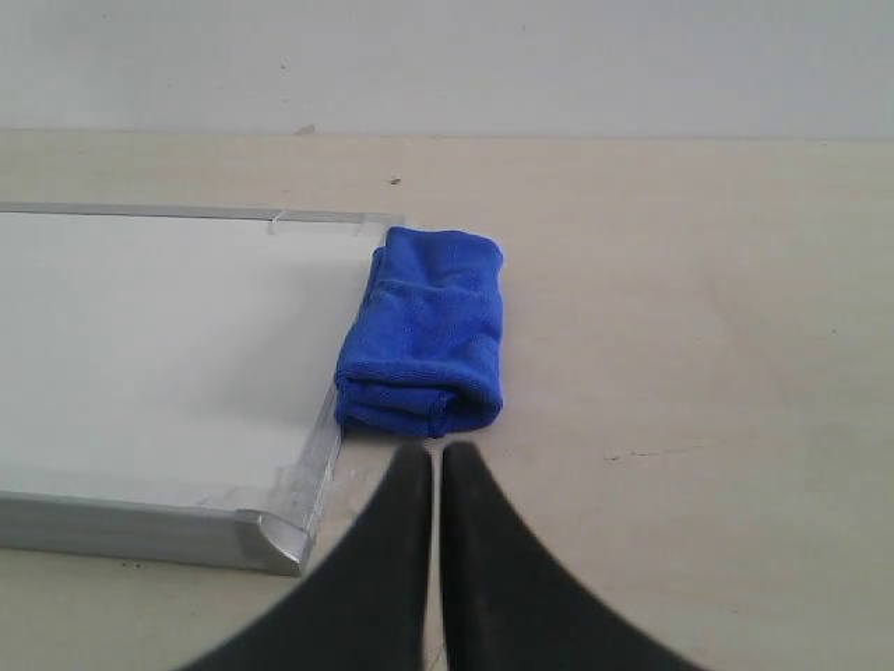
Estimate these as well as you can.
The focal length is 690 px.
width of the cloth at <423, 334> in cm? Roughly 9.0 centimeters.
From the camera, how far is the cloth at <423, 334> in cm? Roughly 37.8 centimeters.
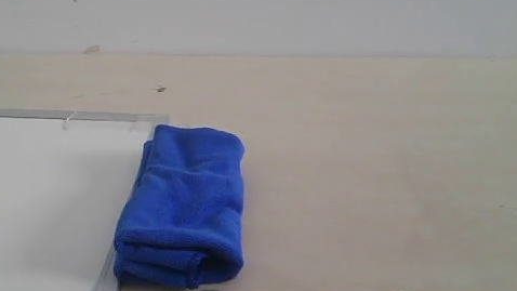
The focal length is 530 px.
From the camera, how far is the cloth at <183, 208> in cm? Roughly 37.8 centimeters.
